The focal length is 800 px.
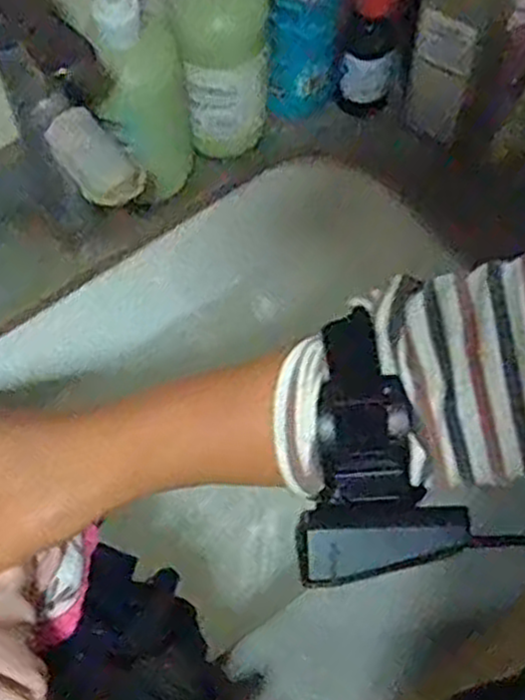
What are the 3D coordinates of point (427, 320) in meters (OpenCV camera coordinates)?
(0.063, -0.010, 0.313)

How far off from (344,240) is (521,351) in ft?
1.50

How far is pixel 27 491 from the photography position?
32.9cm

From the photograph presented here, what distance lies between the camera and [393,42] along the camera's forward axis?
2.105 ft

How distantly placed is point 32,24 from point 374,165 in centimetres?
29.4

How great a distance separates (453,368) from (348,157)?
416 mm

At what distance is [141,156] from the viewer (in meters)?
0.60

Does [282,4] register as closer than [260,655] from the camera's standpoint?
No

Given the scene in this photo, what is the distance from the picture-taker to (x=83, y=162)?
50.7 cm

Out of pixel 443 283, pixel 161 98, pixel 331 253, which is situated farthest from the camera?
pixel 331 253

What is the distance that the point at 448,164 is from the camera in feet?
2.24

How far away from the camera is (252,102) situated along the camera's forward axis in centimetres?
64.7

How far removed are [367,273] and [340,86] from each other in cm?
16.6

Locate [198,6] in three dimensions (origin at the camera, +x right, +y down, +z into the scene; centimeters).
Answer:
(-4.3, -22.1, 57.4)

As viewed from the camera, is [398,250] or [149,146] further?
[398,250]

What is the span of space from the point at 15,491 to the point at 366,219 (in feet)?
1.55

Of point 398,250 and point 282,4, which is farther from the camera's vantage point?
point 398,250

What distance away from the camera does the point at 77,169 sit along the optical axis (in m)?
0.51

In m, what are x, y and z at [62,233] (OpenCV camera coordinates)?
(-0.156, -0.087, 0.638)

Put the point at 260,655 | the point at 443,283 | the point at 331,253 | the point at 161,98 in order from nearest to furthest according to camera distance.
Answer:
the point at 443,283 < the point at 260,655 < the point at 161,98 < the point at 331,253

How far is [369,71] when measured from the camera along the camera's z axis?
0.65 metres

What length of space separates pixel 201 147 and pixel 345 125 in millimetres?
119

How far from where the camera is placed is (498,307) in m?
0.31
